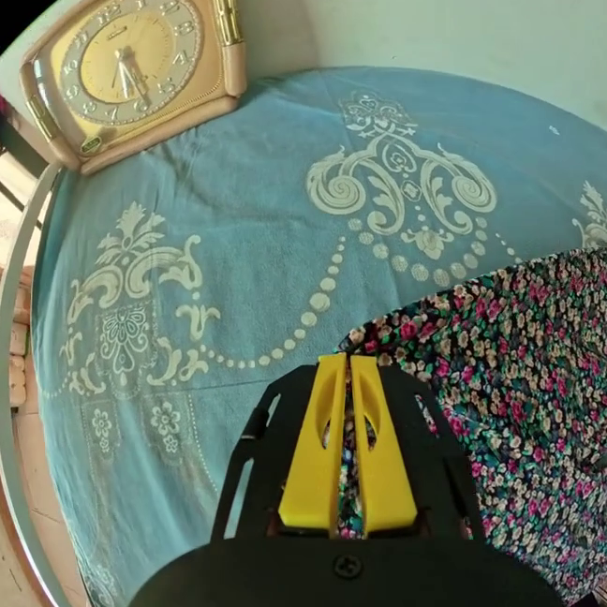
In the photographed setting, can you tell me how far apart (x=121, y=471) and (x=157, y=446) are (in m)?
0.097

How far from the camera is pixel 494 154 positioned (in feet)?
1.212

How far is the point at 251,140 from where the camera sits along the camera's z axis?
42.9cm

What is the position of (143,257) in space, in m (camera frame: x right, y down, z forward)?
(-0.252, -0.084, 0.386)

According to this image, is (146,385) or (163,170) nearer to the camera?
(146,385)

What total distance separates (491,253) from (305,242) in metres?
0.259

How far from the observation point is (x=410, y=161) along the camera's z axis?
0.376 m

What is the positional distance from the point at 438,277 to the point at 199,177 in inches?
15.91

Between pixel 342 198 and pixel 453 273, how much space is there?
0.607 ft

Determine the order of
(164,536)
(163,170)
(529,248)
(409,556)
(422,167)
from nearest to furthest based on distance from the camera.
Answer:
1. (409,556)
2. (164,536)
3. (529,248)
4. (422,167)
5. (163,170)

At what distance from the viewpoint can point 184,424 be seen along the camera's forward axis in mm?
303

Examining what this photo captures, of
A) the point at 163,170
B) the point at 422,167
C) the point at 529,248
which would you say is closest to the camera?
the point at 529,248

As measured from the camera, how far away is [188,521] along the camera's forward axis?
26.2cm

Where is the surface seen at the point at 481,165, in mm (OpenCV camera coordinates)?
(283, -257, 363)

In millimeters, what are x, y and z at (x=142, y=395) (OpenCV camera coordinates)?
(-230, 113, 321)

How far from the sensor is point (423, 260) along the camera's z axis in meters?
0.323

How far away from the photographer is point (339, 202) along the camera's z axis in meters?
0.365

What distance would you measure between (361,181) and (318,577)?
422 mm

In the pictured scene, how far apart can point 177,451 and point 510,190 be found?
641mm

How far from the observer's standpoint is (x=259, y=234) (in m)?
0.366

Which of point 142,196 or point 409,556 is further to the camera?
point 142,196

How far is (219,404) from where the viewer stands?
0.305 meters

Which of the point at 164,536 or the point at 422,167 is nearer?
the point at 164,536
